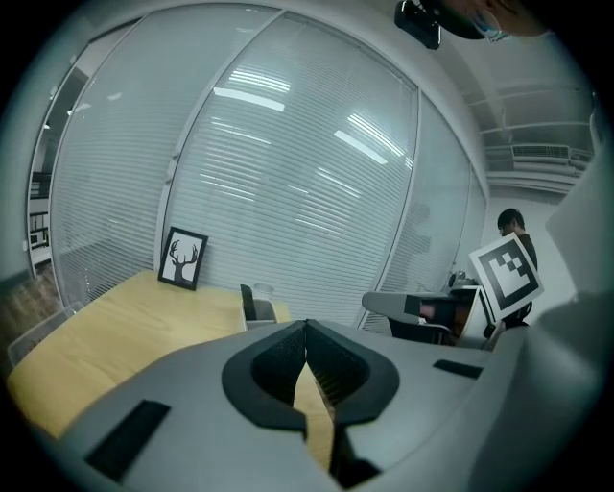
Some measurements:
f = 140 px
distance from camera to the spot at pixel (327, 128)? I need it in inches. Its depth is about 21.5 inches.
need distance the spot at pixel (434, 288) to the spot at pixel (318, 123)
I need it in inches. It's about 63.3 inches.
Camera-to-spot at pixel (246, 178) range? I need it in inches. 19.9 inches from the camera.
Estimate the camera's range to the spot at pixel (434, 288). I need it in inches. It's roughly 43.2 inches from the lens.
